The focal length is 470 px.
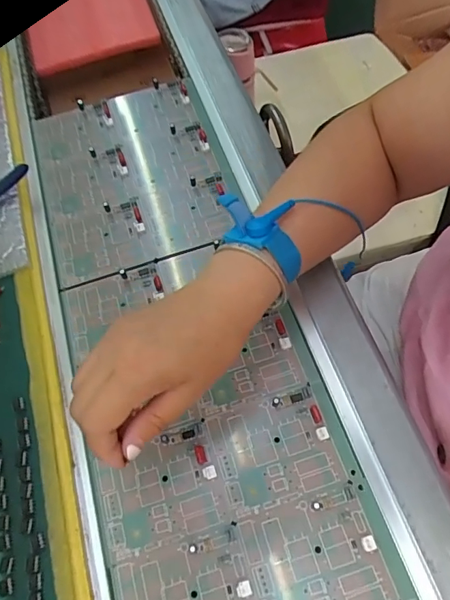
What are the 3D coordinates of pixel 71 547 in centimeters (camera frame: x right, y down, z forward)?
(-10.0, 16.2, 30.4)

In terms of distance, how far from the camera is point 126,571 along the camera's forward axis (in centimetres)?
30.5

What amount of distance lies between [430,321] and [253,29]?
83.9 cm

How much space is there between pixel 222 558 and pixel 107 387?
147 mm

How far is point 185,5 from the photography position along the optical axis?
58.8 centimetres

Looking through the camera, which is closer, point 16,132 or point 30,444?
point 30,444

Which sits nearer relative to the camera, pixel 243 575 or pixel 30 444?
pixel 243 575

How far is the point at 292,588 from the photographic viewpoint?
0.29 metres

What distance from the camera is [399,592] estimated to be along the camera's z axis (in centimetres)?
28.7

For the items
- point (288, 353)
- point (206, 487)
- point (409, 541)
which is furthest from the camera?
point (288, 353)

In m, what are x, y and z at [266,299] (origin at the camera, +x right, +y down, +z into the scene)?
(0.026, 0.000, 0.295)

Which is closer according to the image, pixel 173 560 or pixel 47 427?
pixel 173 560

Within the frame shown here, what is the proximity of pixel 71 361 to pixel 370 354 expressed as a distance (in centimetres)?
23.6

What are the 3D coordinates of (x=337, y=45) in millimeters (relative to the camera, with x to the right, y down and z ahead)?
(193, -436, 797)

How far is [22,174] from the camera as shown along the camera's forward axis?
1.446 ft

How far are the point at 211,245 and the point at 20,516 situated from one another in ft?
0.83

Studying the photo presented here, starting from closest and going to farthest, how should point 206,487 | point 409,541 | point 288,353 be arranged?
1. point 409,541
2. point 206,487
3. point 288,353

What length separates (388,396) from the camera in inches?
12.99

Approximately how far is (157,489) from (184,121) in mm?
359

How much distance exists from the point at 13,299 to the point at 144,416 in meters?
0.20

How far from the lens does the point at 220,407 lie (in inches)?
13.72

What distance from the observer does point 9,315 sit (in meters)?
0.39

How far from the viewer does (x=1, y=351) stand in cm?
37.2
